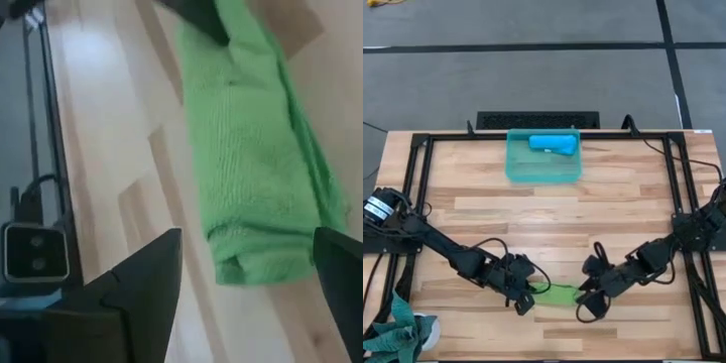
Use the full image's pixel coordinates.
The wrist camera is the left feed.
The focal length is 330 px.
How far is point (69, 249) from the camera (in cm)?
25.5
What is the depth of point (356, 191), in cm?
14.9
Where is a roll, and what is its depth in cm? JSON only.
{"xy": [251, 171], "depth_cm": 14.4}
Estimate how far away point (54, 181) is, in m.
0.303
